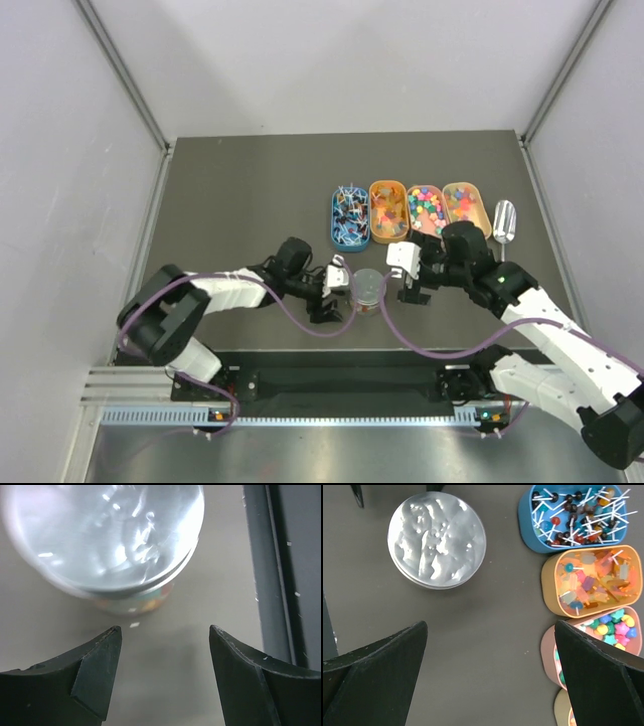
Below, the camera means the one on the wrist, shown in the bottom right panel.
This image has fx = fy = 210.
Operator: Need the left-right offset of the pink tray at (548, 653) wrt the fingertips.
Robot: Right: 3.3 inches.
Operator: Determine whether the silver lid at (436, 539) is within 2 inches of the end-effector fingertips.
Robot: No.
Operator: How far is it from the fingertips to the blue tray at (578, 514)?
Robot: 11.8 inches.
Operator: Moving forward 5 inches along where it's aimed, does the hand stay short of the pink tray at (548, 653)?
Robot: No.
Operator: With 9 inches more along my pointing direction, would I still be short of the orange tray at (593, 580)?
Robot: No.
